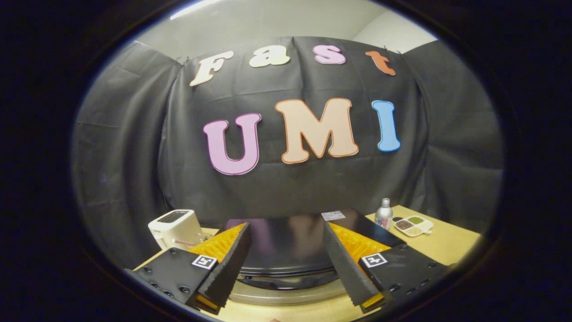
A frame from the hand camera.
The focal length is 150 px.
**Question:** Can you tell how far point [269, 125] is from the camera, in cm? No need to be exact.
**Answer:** 63 centimetres

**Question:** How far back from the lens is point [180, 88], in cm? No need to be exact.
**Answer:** 65 centimetres

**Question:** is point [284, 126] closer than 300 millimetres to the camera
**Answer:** Nope

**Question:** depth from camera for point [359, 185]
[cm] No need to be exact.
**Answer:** 63 centimetres

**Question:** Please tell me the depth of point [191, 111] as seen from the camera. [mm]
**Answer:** 646 millimetres

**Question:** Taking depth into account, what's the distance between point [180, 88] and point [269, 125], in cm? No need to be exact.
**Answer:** 70 centimetres

